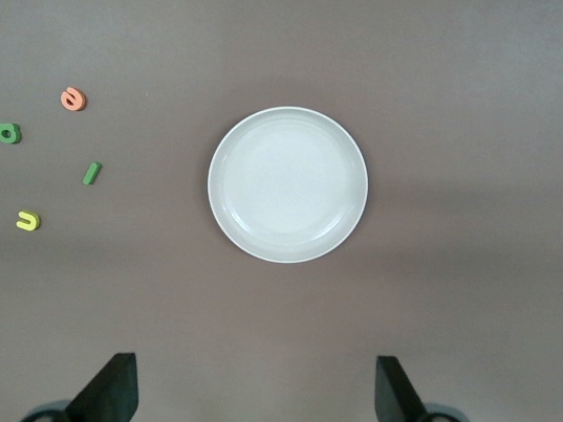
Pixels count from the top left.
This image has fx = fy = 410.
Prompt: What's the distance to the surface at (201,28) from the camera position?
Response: I'd estimate 47.6 centimetres.

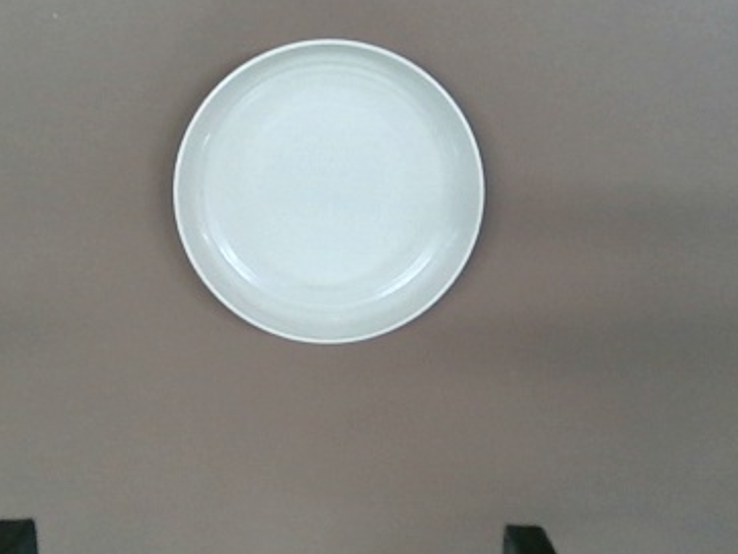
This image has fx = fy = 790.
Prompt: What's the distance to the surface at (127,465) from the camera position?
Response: I'd estimate 57.7 centimetres.

